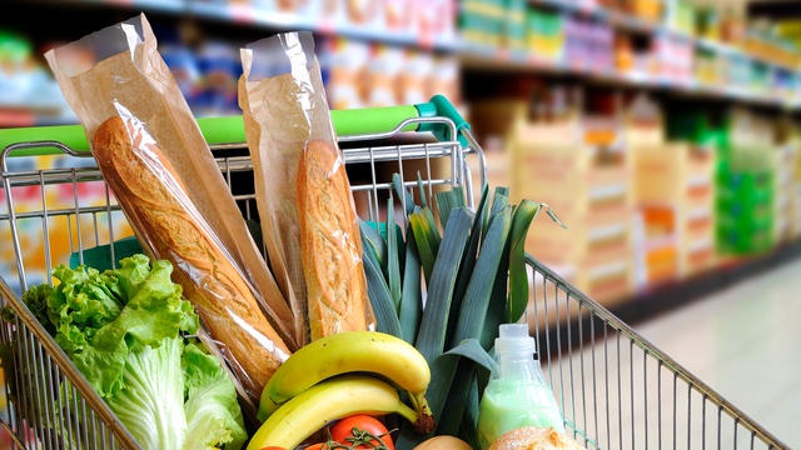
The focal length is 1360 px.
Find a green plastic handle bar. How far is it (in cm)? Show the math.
Location: (372, 119)
Edge pixels: (334, 123), (418, 115)
Size in the image = √((418 - 334)² + (123 - 115)²) = 84 px
True size ≈ 10.8 cm
Distance = focal length × true size / size in the image = 1360 × 10.8 / 84 = 174.9 cm
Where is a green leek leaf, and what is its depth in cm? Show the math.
Location: (468, 260)
Edge pixels: (448, 339), (487, 188)
Size in the image = √((487 - 448)² + (339 - 188)²) = 156 px
True size ≈ 19.1 cm
Distance = focal length × true size / size in the image = 1360 × 19.1 / 156 = 166.5 cm
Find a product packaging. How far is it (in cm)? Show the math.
Location: (177, 195)
Edge pixels: (90, 38), (270, 371)
Size in the image = √((270 - 90)² + (371 - 38)²) = 379 px
True size ≈ 43.7 cm
Distance = focal length × true size / size in the image = 1360 × 43.7 / 379 = 156.8 cm
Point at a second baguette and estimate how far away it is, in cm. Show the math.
Location: (189, 253)
Edge pixels: (104, 123), (269, 375)
Size in the image = √((269 - 104)² + (375 - 123)²) = 301 px
True size ≈ 34.2 cm
Distance = focal length × true size / size in the image = 1360 × 34.2 / 301 = 154.5 cm
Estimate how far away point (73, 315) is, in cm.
136.6
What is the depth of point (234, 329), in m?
1.534
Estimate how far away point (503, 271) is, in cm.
165.3
